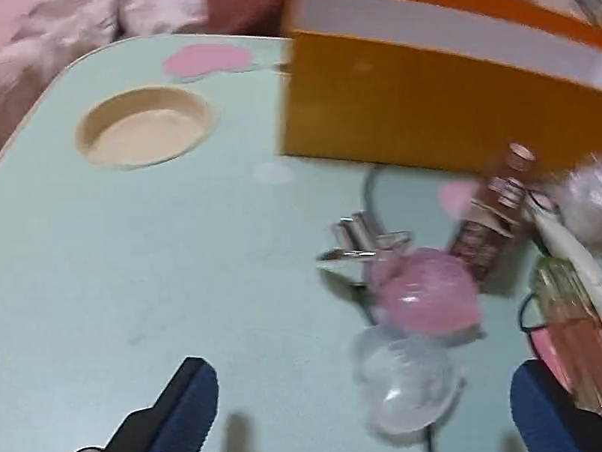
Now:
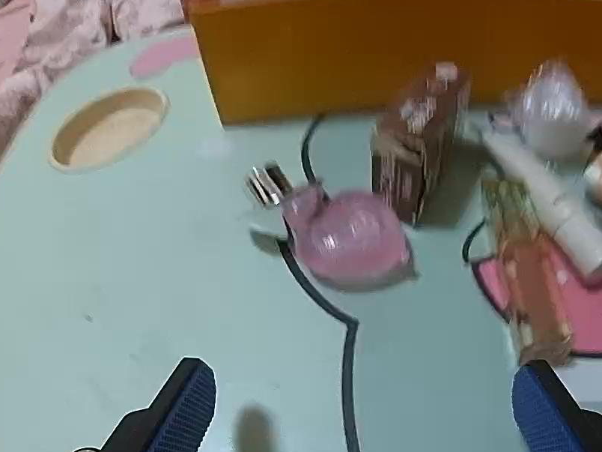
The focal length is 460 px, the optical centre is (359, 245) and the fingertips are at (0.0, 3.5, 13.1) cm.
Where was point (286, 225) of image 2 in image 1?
[366, 272]
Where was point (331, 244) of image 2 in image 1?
[413, 299]
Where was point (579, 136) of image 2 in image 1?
out of view
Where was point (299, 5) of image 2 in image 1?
[380, 49]
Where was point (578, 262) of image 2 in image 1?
out of view
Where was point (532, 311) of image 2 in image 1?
[586, 377]
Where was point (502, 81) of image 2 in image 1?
[546, 163]
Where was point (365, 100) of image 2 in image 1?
[425, 159]
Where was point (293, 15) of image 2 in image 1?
[375, 58]
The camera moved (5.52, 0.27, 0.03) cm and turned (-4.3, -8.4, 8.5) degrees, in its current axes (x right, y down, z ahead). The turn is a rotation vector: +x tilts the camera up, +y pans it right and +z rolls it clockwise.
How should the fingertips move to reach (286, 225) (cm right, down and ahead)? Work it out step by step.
Match in image 1: (366, 272)
Lens distortion: small
Without the rotation = (366, 272) rotated by (4.3, 8.4, -8.5) degrees = (435, 231)
Parallax in x = 435 − 286 = 149 px
Pixels from centre = 435 − 359 = 76 px
Depth = (focal length × move right − pixels from centre × move ahead) / parallax = (460 × 5.52 − 76 × 0.03) / 149 = (2539.2 − 2.28) / 149 = 2536.92 / 149 = 17.0 cm
Right of the camera = (x − centre x) × depth / focal length = (286 − 359) × 17.0 / 460 = -2.7 cm
Down from the camera = (y − centre y) × depth / focal length = (225 − 245) × 17.0 / 460 = -0.7 cm
From the fingertips = (right, down, depth) − fingertips = (-2.7, -0.7, 17.0) − (0.0, 3.5, 13.1) = (-2.7, -4.2, 3.9) cm
Between the fingers? no
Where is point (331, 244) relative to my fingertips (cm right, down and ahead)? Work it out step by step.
Match in image 1: (413, 299)
Lens distortion: small
Without the rotation = (413, 299) rotated by (4.3, 8.4, -8.5) degrees = (487, 252)
Parallax in x = 487 − 331 = 156 px
Pixels from centre = 487 − 359 = 128 px
Depth = (focal length × move right − pixels from centre × move ahead) / parallax = (460 × 5.52 − 128 × 0.03) / 156 = (2539.2 − 3.84) / 156 = 2535.36 / 156 = 16.3 cm
Right of the camera = (x − centre x) × depth / focal length = (331 − 359) × 16.3 / 460 = -1.0 cm
Down from the camera = (y − centre y) × depth / focal length = (244 − 245) × 16.3 / 460 = 0.0 cm
From the fingertips = (right, down, depth) − fingertips = (-1.0, 0.0, 16.3) − (0.0, 3.5, 13.1) = (-1.0, -3.5, 3.2) cm
Between the fingers? no
